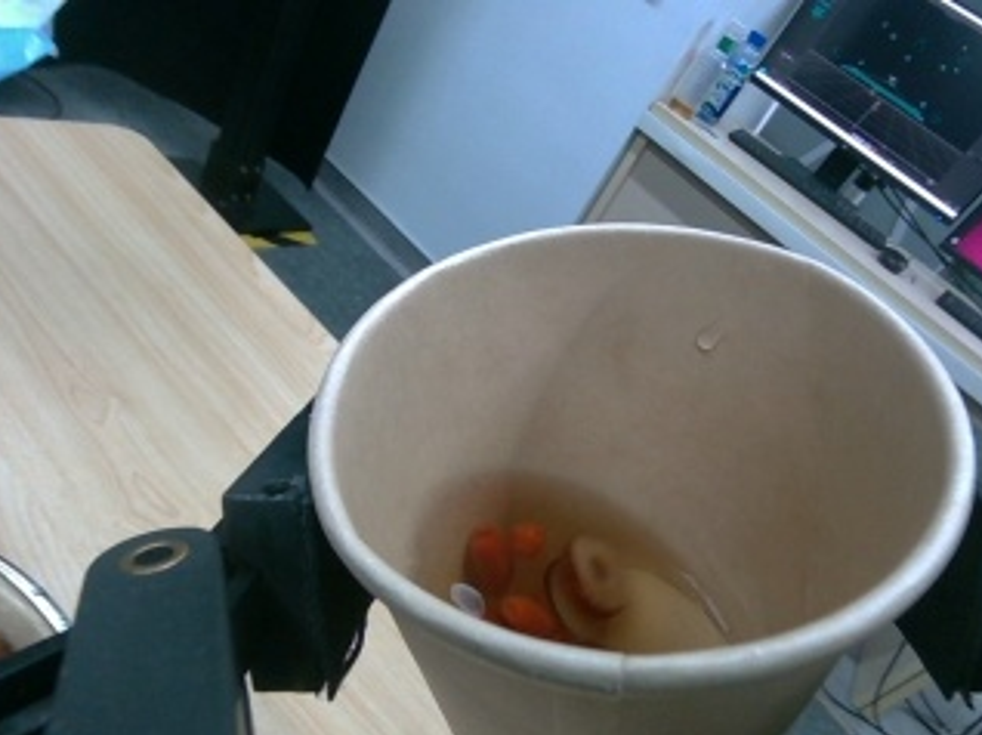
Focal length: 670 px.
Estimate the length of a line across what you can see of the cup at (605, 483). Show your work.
Actual size ≈ 6.6 cm
Opposite edges: (313, 483), (971, 483)
Size in pixels = 971 − 313 = 658 px
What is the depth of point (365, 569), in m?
0.060
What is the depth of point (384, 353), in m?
0.088
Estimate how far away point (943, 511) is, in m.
0.065
